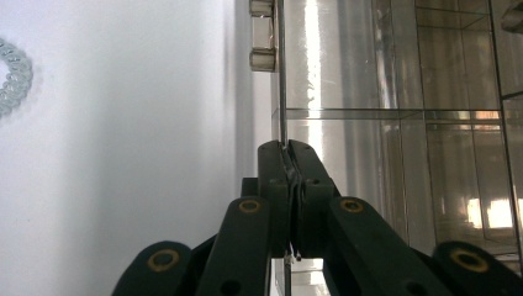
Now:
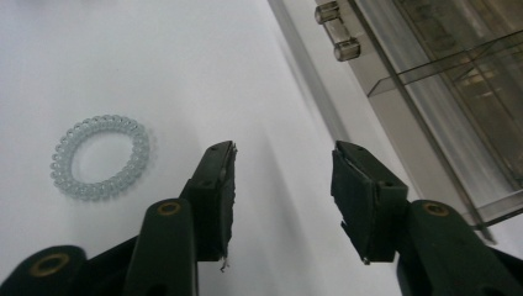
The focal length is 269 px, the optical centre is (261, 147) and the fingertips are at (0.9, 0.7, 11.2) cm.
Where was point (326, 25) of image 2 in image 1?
[252, 21]
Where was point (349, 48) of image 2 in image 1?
[264, 59]
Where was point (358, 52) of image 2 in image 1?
[273, 67]
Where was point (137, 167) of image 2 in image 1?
[12, 99]
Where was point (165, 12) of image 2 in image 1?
out of view
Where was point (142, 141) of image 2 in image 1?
[22, 69]
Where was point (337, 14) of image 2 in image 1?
[271, 12]
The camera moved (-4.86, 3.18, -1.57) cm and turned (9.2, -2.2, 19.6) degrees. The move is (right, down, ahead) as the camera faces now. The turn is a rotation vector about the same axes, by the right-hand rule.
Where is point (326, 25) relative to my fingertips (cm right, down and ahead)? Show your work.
In image 1: (252, 21)
Lens distortion: small
Without the rotation = (252, 21) rotated by (-9.2, 2.2, -19.6) degrees = (230, 78)
Shift in x = 230 − 326 = -96 px
Pixels from centre = 230 − 261 = -31 px
Depth = (focal length × move right − pixels from centre × move ahead) ÷ shift = (269 × (-4.86) − (-31) × (-1.57)) ÷ (-96) = (-1307.34 − 48.67) ÷ (-96) = -1356.01 ÷ (-96) = 14.1 cm
Right of the camera = (x − centre x) × depth ÷ focal length = (326 − 261) × 14.1 ÷ 269 = 3.4 cm
Down from the camera = (y − centre y) × depth ÷ focal length = (25 − 147) × 14.1 ÷ 269 = -6.4 cm
Offset = (right, down, depth) − fingertips = (3.4, -6.4, 14.1) − (0.9, 0.7, 11.2) = (2.5, -7.1, 2.9) cm
Would the fingertips close on that exact spot? no
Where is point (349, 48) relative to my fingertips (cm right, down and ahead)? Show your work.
In image 1: (264, 59)
Lens distortion: small
Without the rotation = (264, 59) rotated by (-9.2, 2.2, -19.6) degrees = (252, 106)
Shift in x = 252 − 349 = -97 px
Pixels from centre = 252 − 261 = -9 px
Depth = (focal length × move right − pixels from centre × move ahead) ÷ shift = (269 × (-4.86) − (-9) × (-1.57)) ÷ (-97) = (-1307.34 − 14.13) ÷ (-97) = -1321.47 ÷ (-97) = 13.6 cm
Right of the camera = (x − centre x) × depth ÷ focal length = (349 − 261) × 13.6 ÷ 269 = 4.4 cm
Down from the camera = (y − centre y) × depth ÷ focal length = (48 − 147) × 13.6 ÷ 269 = -5.0 cm
Offset = (right, down, depth) − fingertips = (4.4, -5.0, 13.6) − (0.9, 0.7, 11.2) = (3.5, -5.7, 2.4) cm
Would the fingertips close on that exact spot? no
